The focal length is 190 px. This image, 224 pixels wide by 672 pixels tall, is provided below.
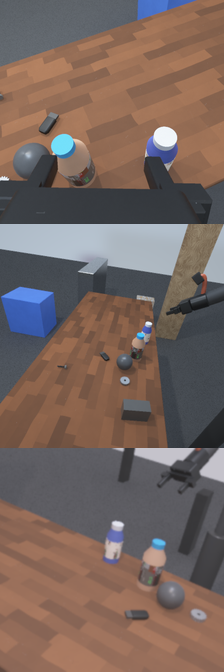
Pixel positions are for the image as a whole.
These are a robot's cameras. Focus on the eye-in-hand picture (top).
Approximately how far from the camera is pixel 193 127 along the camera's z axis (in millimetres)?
389

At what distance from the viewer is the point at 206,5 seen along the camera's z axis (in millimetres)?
632

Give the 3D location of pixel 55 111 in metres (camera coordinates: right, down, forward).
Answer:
(-0.132, -0.001, 0.440)

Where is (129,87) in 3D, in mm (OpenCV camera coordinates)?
(41, -58, 462)

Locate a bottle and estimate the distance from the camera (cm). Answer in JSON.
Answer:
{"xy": [73, 161], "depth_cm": 26.1}

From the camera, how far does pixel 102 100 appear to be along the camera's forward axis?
44.7cm

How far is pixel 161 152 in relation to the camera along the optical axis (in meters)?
0.269

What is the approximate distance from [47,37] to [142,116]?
163.7 centimetres

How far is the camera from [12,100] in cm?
47.0

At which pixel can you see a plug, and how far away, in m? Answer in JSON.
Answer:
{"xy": [48, 123], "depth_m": 0.406}

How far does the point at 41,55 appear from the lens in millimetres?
562

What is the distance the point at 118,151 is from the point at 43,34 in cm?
175.4

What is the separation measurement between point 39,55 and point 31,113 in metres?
0.211

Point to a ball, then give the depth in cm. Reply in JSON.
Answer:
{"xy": [28, 158], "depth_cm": 31.0}

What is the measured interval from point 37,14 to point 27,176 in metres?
2.147

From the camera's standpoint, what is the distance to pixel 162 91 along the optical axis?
0.447 metres

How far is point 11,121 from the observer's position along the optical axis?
433 mm
